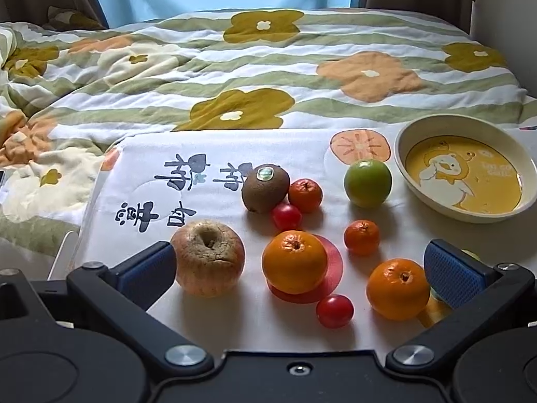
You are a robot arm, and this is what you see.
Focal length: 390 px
**Question:** If the kiwi tows the green apple behind it, which way is the pair heading in the image, right or left?
**Answer:** Left

**Question:** Which side of the kiwi, right or left in the image, would need padding to protect it from a sideways knock against the green apple?
**Answer:** Right

**Question:** Scanning this photo from bottom to top, which of the cherry tomato at (333,310) or the kiwi do you reach last?
**Answer:** The kiwi

